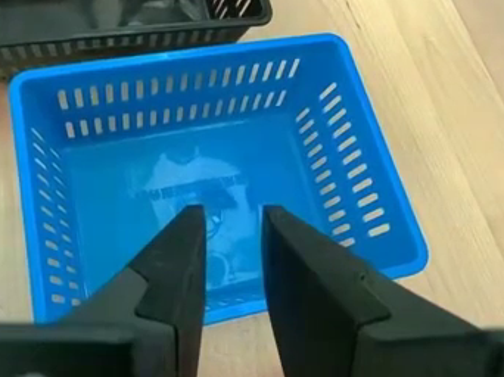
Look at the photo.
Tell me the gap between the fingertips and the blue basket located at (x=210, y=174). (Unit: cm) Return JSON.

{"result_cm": 14.1}

